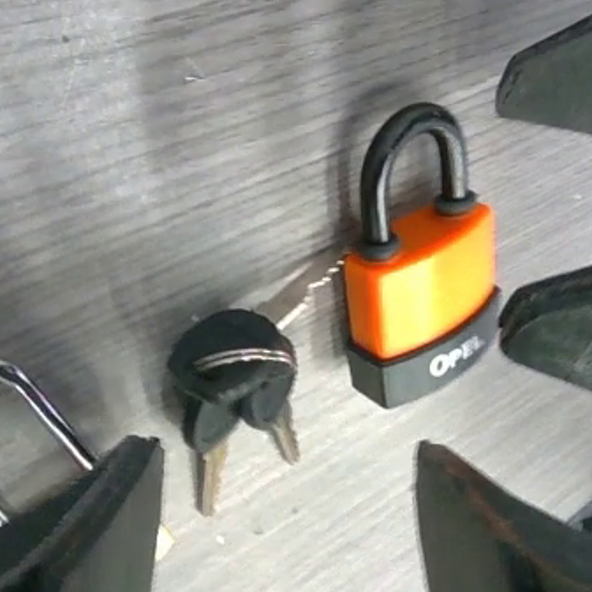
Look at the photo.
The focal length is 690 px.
[request] From the wrist camera, does the orange padlock show up left or right of the gripper?
[reply] right
[request] Sighting down the gripper, is the black-headed keys within 5 cm of that line? True or false?
[reply] true
[request] Forward gap along the gripper's axis between gripper tips and the black-headed keys?
[reply] approx. 0.9 cm
[request] How much approach distance remains between the fingertips and the orange padlock?
[reply] approx. 3.8 cm
